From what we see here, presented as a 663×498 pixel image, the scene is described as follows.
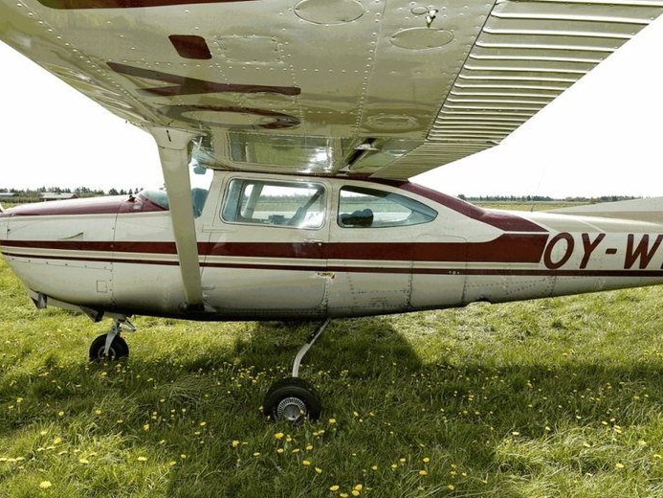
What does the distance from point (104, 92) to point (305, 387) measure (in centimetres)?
232

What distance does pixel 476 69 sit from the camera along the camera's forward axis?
193 centimetres

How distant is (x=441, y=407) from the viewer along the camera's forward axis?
3653 millimetres

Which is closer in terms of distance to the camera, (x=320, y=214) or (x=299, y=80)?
(x=299, y=80)

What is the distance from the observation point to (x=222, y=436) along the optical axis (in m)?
3.07

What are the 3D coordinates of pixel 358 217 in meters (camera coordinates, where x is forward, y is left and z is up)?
(3.98, -0.22, 0.27)

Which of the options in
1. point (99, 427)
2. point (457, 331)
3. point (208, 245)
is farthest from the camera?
point (457, 331)

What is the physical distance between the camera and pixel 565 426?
3.37 metres

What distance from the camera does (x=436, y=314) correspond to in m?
6.87

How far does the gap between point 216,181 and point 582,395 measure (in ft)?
11.3

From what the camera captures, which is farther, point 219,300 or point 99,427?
point 219,300

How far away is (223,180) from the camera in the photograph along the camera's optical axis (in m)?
3.80

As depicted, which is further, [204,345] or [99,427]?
[204,345]

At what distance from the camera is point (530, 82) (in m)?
2.11

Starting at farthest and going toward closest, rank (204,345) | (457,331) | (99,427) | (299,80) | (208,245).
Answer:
(457,331)
(204,345)
(208,245)
(99,427)
(299,80)

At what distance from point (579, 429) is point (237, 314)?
2700mm

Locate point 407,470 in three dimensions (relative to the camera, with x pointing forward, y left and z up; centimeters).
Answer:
(275, -44, -130)

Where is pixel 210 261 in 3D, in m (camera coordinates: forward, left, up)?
(3.75, 0.99, -0.11)

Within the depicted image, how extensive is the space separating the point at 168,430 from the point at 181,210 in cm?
149

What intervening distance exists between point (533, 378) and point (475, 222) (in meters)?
1.53

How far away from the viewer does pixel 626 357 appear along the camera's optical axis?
483 cm

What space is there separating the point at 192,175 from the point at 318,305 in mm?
1539

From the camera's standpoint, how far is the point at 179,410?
342cm
